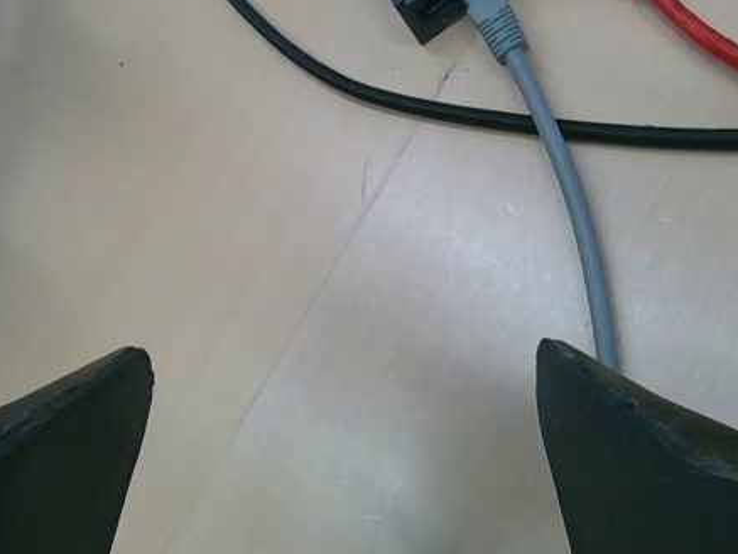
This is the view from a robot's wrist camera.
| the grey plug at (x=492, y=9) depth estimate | 22.3 centimetres |
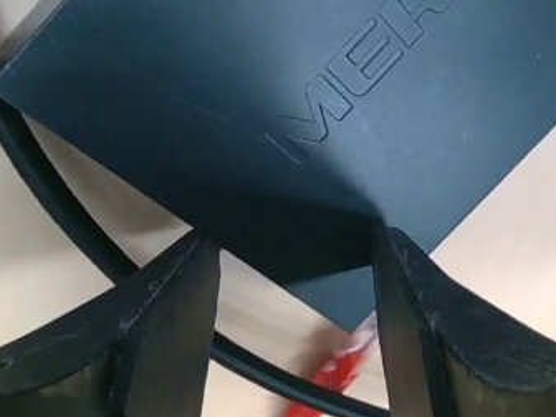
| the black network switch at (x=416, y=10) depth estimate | 12.9 centimetres |
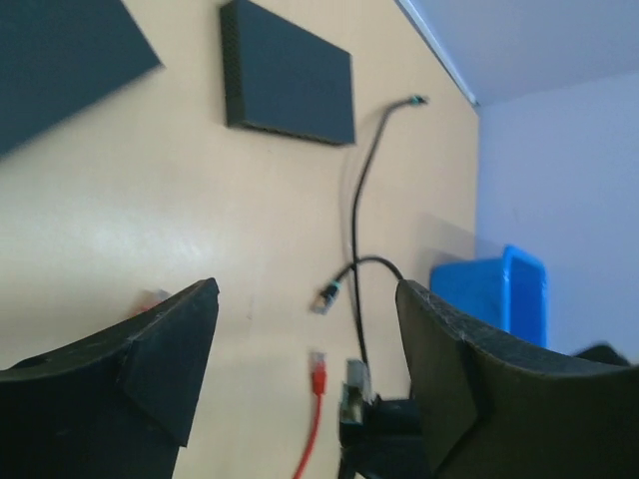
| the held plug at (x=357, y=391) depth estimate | 15.0 centimetres |
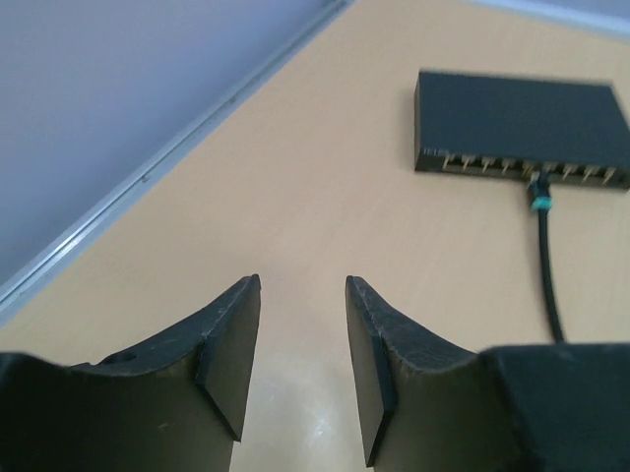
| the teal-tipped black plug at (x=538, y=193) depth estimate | 26.6 centimetres |
